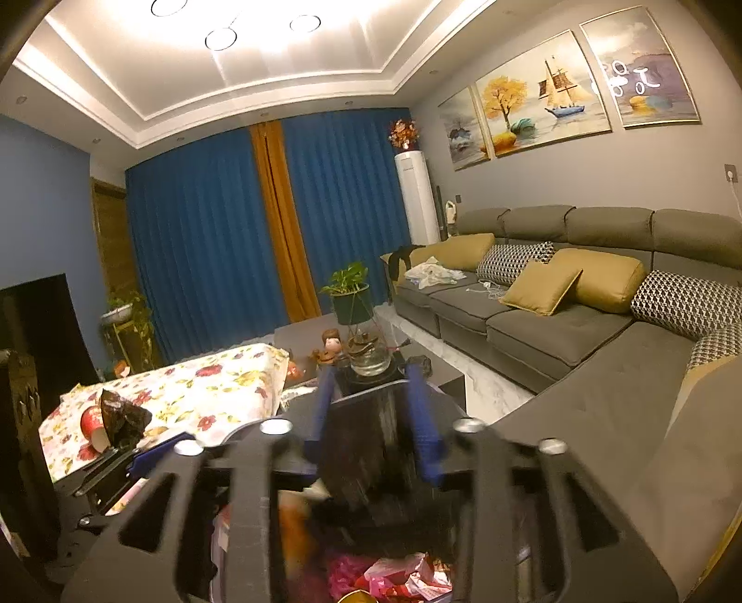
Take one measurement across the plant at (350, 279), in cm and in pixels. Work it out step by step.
Actual span ≈ 22.9 cm
Endpoints: (326, 293), (368, 270)
Span in the image = √((368 - 326)² + (293 - 270)²) = 48 px
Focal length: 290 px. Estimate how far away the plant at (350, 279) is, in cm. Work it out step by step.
Distance from the camera = focal length · actual span / span in the image = 290 · 22.9 / 48 = 138.4 cm
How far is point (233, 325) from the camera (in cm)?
292.4
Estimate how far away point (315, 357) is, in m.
1.281
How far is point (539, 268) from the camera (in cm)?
142.5
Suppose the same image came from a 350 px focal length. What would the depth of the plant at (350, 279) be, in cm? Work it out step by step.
Distance from the camera = focal length · actual span / span in the image = 350 · 22.9 / 48 = 167.0 cm
